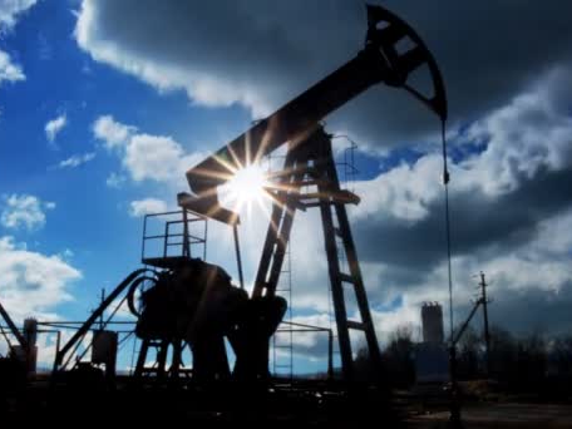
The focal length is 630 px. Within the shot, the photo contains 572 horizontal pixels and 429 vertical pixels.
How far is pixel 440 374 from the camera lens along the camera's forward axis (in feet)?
182

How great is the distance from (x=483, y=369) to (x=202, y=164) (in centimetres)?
5492

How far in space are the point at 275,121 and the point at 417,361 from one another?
1928 inches

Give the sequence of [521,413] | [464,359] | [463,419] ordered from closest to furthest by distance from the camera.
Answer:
[463,419]
[521,413]
[464,359]

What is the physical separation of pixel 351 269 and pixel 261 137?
3.63 metres

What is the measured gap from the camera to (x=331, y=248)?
14.1 meters

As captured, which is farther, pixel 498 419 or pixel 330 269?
pixel 330 269

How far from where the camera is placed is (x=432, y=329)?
68.0 m

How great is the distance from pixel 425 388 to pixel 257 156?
1863cm

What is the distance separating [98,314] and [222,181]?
3.97m

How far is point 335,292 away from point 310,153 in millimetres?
3176

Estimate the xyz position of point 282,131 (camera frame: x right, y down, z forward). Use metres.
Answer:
(-0.07, -1.73, 13.15)

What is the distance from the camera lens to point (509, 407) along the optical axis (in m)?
15.1

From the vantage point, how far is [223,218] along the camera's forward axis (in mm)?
13346

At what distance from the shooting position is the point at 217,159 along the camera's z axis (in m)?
13.5

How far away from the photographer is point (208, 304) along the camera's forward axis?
11370 millimetres

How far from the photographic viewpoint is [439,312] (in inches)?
2708

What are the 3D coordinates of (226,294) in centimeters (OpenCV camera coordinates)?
(-111, 149, 1182)

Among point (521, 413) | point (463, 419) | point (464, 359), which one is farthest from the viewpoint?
point (464, 359)

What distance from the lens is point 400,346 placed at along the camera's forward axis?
69.7m

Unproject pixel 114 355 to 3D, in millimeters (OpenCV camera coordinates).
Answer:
(-2952, 2432, 10920)

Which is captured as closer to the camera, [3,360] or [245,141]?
[3,360]

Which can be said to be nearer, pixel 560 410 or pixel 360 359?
pixel 560 410
